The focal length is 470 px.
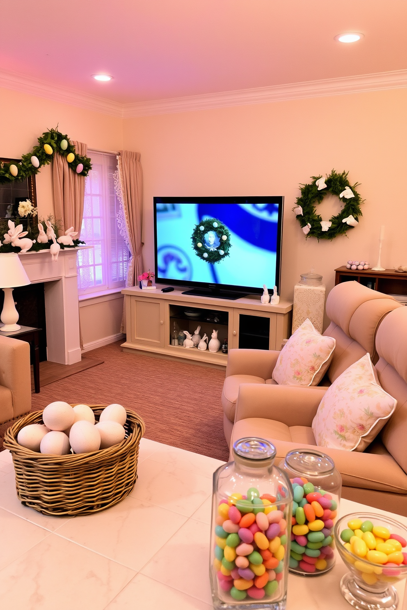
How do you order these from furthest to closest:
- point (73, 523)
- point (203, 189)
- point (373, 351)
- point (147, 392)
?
point (203, 189)
point (147, 392)
point (373, 351)
point (73, 523)

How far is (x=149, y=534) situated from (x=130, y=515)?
9 cm

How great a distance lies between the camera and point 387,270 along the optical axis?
4148 mm

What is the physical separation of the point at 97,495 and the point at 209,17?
2.79 metres

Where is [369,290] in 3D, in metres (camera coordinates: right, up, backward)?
(0.95, 0.09, -2.69)

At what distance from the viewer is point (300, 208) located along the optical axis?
4.49 meters

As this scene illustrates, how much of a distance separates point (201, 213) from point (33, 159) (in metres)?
1.68

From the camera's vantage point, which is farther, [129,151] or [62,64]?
[129,151]

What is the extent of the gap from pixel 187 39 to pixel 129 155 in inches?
88.5

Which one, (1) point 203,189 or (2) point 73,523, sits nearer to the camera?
(2) point 73,523

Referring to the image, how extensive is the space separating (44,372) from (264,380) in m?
2.36

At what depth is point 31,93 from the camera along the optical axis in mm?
4379

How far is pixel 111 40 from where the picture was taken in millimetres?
3287

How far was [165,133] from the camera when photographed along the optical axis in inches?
208

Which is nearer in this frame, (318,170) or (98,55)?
(98,55)

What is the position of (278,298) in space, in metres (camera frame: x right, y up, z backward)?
(0.72, 0.07, -4.54)

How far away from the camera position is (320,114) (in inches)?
174

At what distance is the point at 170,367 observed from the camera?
15.8ft

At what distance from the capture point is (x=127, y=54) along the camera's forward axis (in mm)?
3566

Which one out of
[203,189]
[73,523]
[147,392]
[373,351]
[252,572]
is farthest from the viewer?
[203,189]

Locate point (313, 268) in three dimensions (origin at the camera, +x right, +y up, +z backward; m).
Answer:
(1.08, 0.36, -4.65)

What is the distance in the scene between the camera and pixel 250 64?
12.5 feet

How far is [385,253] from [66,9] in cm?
315
